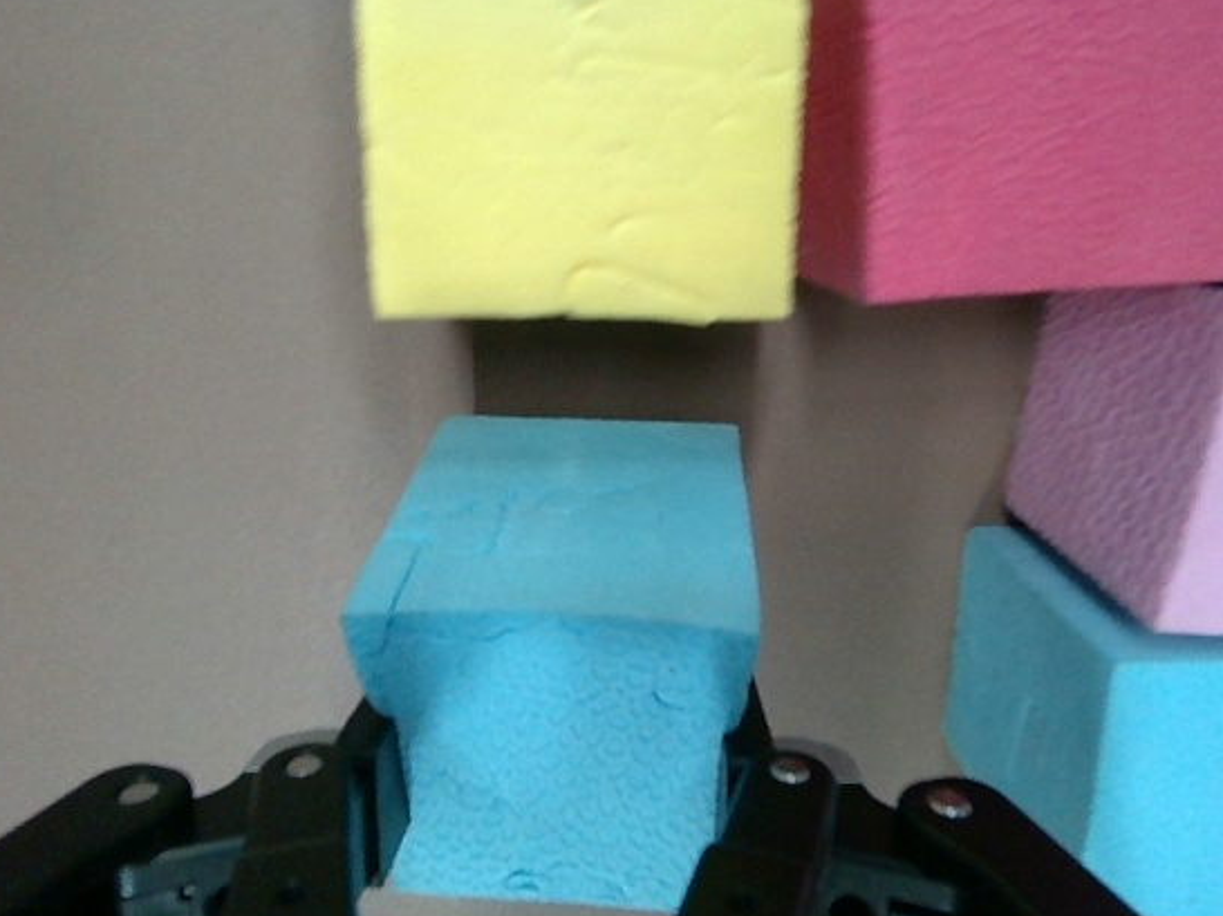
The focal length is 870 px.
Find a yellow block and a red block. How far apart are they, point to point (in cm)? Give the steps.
Yellow block: at (583, 54), depth ≈ 12.2 cm
Red block: at (1035, 39), depth ≈ 12.4 cm
Difference in the image plane ≈ 6.5 cm
Depth difference = 12.4 − 12.2 = 0.2 cm
Total distance = √(difference in the image plane² + depth difference²) = √(6.5² + 0.2²) = 6.5 cm
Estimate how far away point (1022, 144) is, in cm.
12.7
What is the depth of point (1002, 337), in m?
0.196
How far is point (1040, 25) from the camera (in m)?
0.123
